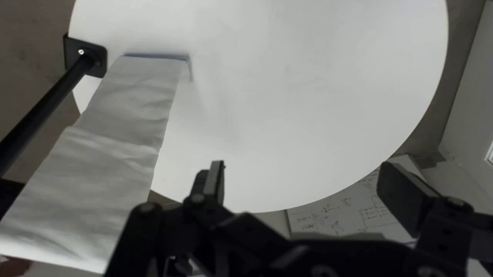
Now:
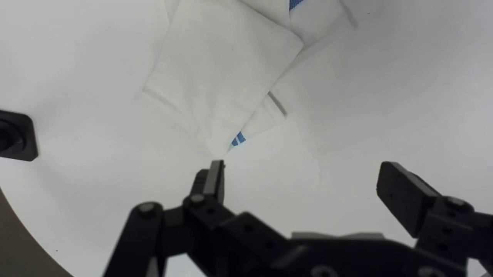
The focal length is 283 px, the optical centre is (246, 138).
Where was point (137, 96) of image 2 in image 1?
[183, 41]
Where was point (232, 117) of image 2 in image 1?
[242, 61]
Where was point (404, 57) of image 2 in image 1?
[345, 34]
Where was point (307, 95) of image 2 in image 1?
[288, 51]
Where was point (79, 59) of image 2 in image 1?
[149, 13]
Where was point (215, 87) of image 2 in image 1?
[234, 40]
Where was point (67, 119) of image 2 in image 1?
[132, 52]
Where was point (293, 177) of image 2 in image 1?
[273, 102]
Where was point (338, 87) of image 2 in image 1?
[307, 48]
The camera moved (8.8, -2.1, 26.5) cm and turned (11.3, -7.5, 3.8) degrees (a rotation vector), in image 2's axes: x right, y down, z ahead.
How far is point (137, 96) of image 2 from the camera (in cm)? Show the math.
In image 1: (183, 41)
Lens distortion: small
Without the rotation = (183, 41) rotated by (-11.3, 7.5, -3.8) degrees = (219, 104)
Shift in x = 219 − 137 = 82 px
Pixels from centre = 219 − 246 = -27 px
Depth = (focal length × move right − pixels from centre × move ahead) / shift = (283 × 8.8 − (-27) × 26.5) / 82 = (2490.4 − (-715.5)) / 82 = 3205.9 / 82 = 39.1 cm
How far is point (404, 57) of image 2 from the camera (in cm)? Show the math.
In image 1: (345, 34)
Lens distortion: small
Without the rotation = (345, 34) rotated by (-11.3, 7.5, -3.8) degrees = (377, 83)
Shift in x = 377 − 404 = -27 px
Pixels from centre = 377 − 246 = 131 px
Depth = (focal length × move right − pixels from centre × move ahead) / shift = (283 × 8.8 − 131 × 26.5) / (-27) = (2490.4 − 3471.5) / (-27) = -981.1 / (-27) = 36.3 cm
